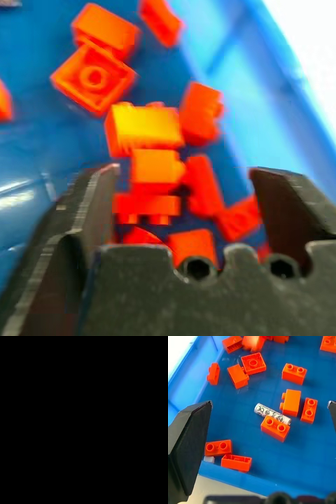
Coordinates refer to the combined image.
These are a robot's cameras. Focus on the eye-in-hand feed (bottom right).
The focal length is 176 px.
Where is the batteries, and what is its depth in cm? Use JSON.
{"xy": [272, 415], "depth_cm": 20.7}
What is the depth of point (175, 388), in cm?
19.6
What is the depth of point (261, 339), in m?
0.273
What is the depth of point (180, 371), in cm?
19.8
